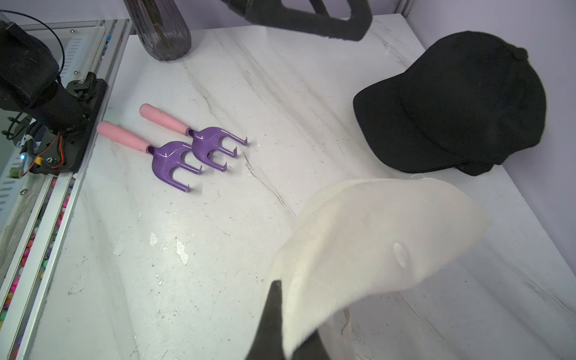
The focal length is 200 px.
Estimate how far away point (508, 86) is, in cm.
25.9
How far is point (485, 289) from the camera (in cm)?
27.1
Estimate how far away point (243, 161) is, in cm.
35.0
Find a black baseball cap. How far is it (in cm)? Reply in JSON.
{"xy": [457, 113], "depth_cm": 27.6}
